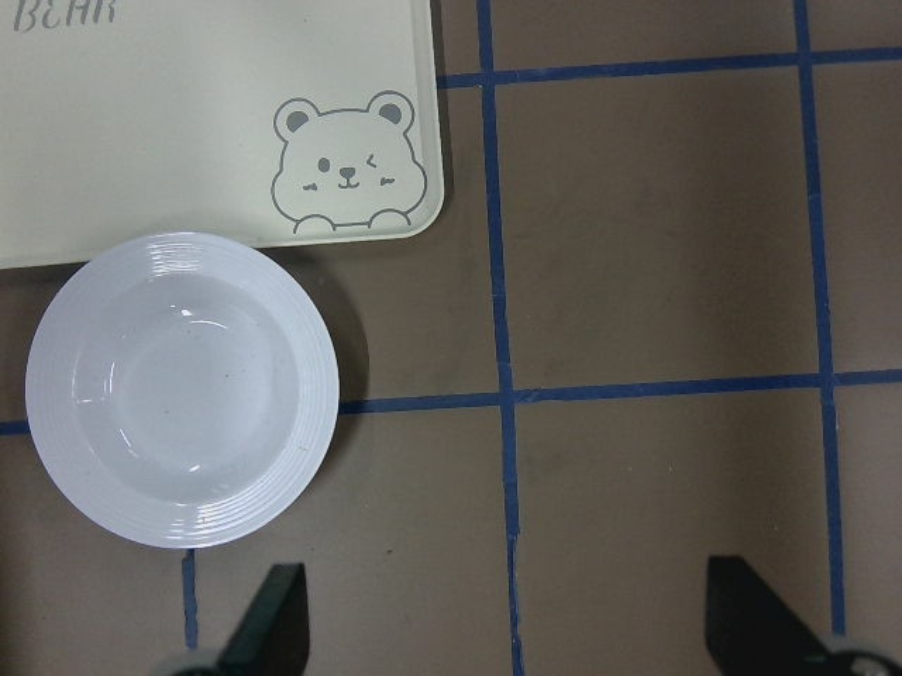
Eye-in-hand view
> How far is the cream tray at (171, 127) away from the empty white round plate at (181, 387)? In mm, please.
196 mm
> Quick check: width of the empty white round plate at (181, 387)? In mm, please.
221 mm
